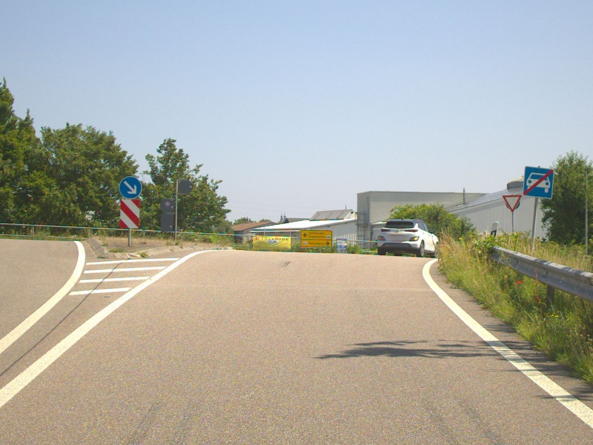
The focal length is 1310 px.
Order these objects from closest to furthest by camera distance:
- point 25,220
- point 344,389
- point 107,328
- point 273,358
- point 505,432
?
1. point 505,432
2. point 344,389
3. point 273,358
4. point 107,328
5. point 25,220

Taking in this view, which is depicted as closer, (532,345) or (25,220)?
(532,345)

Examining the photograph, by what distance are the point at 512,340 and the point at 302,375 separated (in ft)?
12.1

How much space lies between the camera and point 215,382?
10775 millimetres

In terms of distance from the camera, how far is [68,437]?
834 centimetres

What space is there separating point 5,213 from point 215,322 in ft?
194

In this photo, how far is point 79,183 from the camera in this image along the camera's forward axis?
7672cm

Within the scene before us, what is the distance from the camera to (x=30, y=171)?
242ft

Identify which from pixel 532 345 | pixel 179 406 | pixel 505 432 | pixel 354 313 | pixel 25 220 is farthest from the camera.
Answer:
pixel 25 220

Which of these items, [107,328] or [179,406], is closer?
[179,406]

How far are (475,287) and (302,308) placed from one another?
501 centimetres

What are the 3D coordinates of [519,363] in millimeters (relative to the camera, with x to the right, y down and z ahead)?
(2073, 1297, 12145)

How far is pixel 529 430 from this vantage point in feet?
28.1

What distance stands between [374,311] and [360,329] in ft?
7.76

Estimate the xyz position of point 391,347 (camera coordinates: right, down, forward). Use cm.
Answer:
(96, 126, 1323)

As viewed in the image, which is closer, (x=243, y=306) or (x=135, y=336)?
(x=135, y=336)

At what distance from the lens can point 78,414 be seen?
9.18 metres

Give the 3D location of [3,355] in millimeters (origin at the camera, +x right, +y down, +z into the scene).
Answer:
(-2773, 1245, 12410)

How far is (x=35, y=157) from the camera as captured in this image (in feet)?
245

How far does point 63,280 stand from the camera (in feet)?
76.5

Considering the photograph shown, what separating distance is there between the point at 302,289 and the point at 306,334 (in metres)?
7.30

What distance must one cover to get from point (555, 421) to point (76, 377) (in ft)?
13.4

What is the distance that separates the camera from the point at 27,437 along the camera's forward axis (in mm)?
8265
